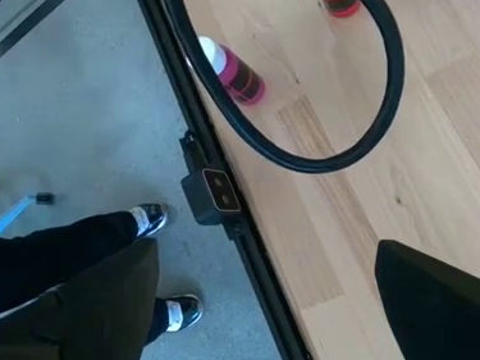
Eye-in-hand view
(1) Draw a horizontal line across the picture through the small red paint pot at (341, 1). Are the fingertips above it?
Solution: No
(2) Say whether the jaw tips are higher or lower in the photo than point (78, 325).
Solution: Higher
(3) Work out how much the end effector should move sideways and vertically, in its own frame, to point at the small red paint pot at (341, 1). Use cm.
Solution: Right 8cm, up 8cm
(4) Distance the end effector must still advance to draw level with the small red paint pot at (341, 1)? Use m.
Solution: 0.29m
